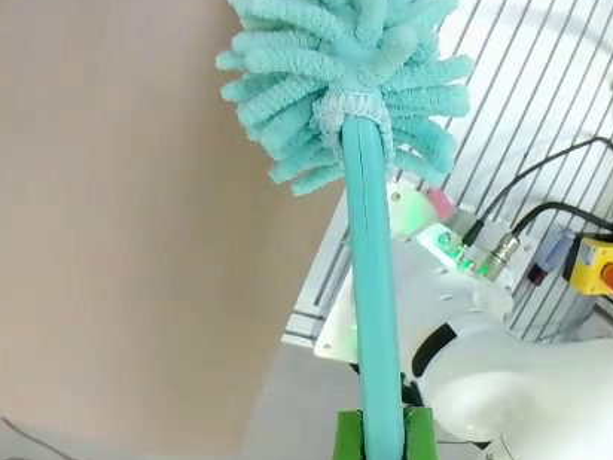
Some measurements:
Prompt: Is it the spot at column 188, row 417 or the spot at column 594, row 286 that's closer to the camera?
Response: spot at column 188, row 417

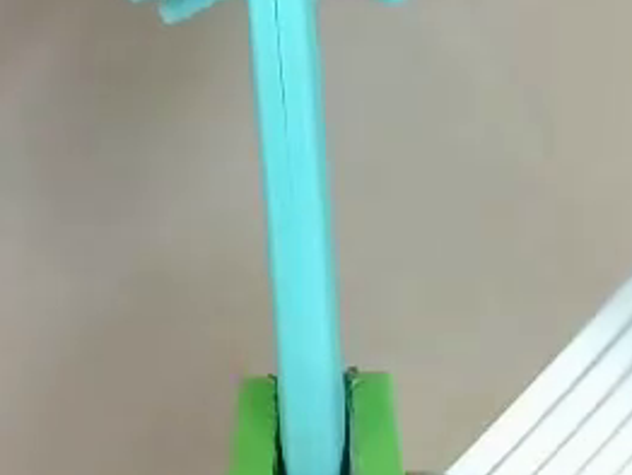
Prompt: Is it the spot at column 531, row 425 or the spot at column 486, row 186 that's closer to the camera?
Response: spot at column 486, row 186

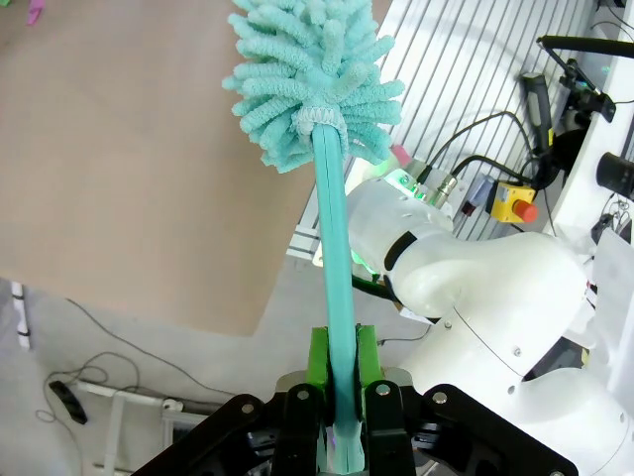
Prompt: Is it the spot at column 31, row 304 or the spot at column 287, row 456 that's closer to the camera?
Response: spot at column 287, row 456

